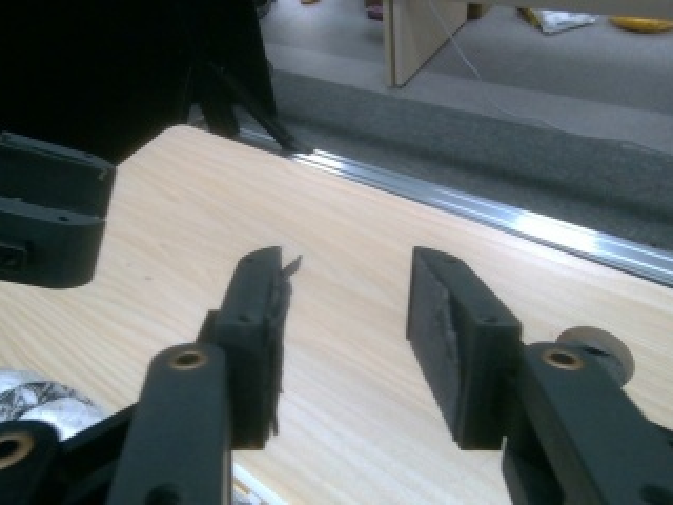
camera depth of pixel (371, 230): 43.8 centimetres
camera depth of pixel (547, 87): 161.5 centimetres
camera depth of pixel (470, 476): 29.2 centimetres
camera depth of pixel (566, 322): 35.3 centimetres
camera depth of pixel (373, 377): 34.2 centimetres
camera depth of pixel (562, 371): 6.7 centimetres
